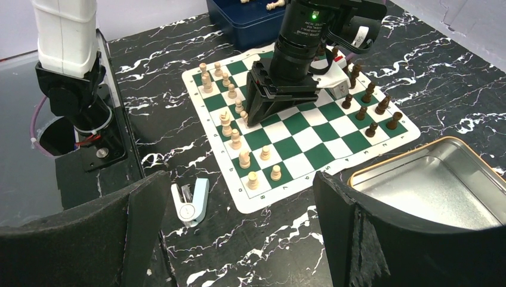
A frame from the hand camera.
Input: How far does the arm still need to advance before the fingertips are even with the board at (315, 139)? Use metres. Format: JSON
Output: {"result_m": 0.203}
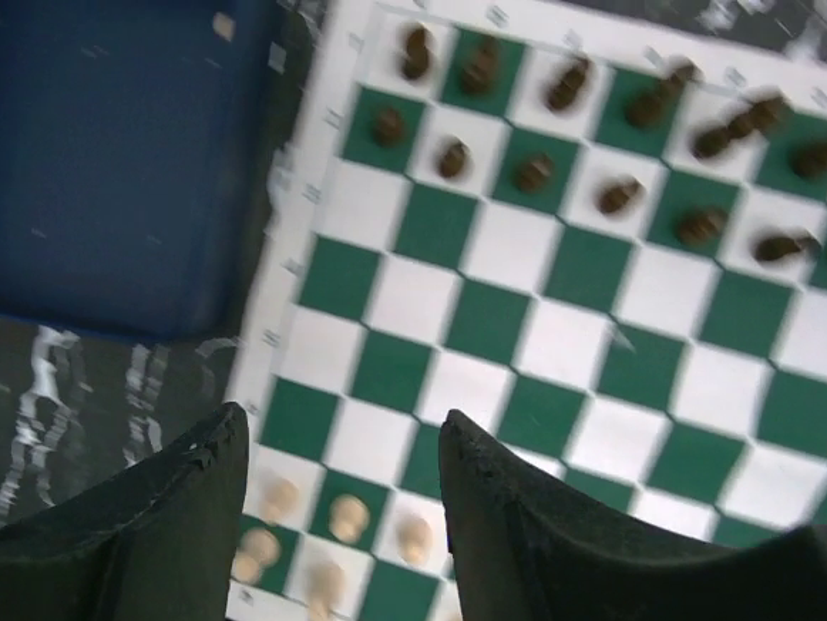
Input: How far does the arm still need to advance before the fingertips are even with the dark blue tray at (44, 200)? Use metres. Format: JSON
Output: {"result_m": 0.180}
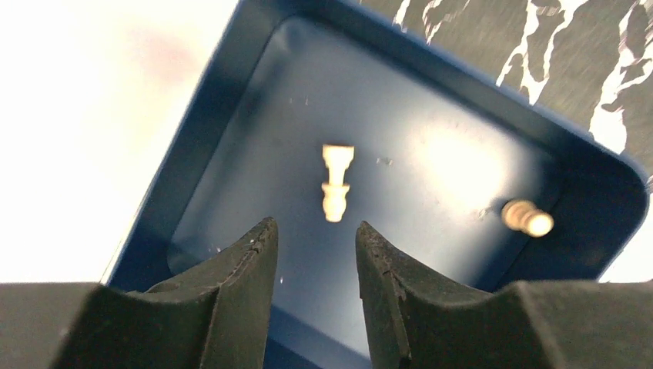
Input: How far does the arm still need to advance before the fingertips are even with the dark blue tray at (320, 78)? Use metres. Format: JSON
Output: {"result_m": 0.084}
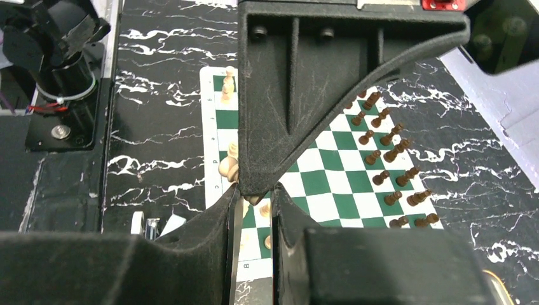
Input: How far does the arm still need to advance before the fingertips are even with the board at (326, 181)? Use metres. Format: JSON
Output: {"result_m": 0.141}
